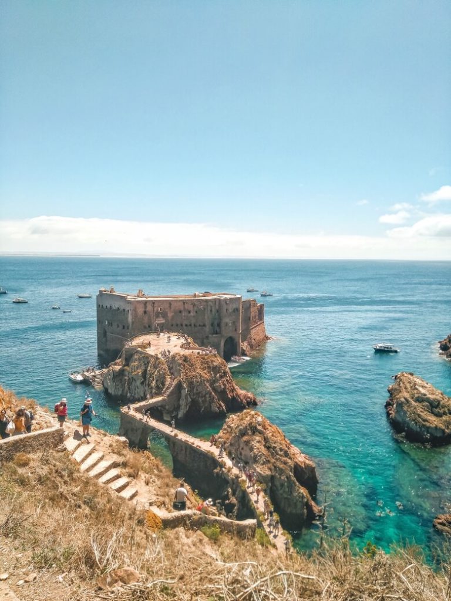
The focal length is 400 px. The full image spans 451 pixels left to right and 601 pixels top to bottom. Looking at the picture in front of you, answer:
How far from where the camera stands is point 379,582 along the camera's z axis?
28.7 feet

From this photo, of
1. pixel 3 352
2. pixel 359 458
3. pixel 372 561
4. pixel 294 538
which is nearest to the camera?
pixel 372 561

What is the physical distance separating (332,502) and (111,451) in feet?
54.7

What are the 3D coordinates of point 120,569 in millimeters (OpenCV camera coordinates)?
(-2342, 6004, 9047)

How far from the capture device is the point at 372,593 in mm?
8312

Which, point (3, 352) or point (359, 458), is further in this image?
point (3, 352)

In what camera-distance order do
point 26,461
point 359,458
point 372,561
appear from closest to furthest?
point 372,561 < point 26,461 < point 359,458

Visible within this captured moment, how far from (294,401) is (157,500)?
3148cm

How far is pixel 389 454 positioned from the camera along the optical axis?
3525cm

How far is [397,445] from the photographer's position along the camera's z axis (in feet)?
121

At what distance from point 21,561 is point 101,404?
124 ft

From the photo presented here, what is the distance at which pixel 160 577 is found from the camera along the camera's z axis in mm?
8953

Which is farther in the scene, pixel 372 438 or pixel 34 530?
pixel 372 438

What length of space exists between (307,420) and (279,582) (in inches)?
1342

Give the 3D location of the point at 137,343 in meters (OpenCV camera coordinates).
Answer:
(-11.16, 5.38, 51.12)

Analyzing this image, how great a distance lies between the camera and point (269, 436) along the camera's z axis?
28328 millimetres

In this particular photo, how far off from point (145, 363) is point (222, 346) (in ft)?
61.9

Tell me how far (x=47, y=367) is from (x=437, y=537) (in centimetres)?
5087

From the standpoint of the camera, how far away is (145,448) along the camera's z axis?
33.8 metres

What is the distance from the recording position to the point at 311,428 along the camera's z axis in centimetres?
3947

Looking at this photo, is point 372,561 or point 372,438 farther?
point 372,438

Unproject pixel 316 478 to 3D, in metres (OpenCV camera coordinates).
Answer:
(6.78, 13.18, 30.05)

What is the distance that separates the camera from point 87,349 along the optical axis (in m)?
68.2
